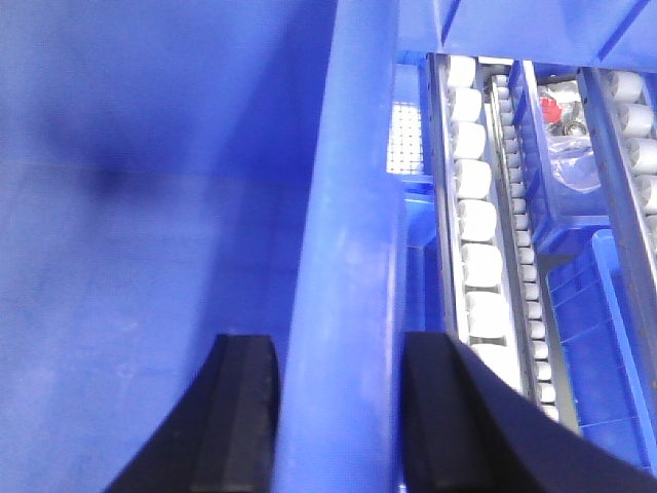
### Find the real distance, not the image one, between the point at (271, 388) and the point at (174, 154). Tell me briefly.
Just about 23.0 cm.

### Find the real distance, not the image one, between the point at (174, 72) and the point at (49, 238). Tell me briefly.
Just about 13.9 cm.

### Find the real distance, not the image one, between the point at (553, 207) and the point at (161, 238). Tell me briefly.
Just about 81.0 cm.

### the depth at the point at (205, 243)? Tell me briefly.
Somewhere near 30.4 cm.

